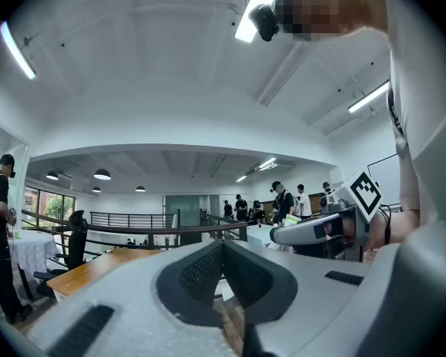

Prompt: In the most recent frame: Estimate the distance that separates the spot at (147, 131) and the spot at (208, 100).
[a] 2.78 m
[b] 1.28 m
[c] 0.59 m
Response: [b] 1.28 m

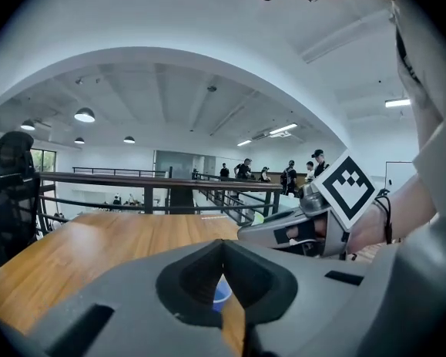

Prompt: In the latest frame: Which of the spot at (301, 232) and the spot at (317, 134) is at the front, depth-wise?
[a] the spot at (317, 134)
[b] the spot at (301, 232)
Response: [b] the spot at (301, 232)

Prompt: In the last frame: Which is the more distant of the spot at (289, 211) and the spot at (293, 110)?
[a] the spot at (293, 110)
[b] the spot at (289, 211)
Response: [a] the spot at (293, 110)

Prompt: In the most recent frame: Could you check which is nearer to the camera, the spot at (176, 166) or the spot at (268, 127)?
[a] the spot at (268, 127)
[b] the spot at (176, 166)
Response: [a] the spot at (268, 127)

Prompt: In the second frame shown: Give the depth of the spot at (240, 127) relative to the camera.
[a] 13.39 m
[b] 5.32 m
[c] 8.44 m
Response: [b] 5.32 m

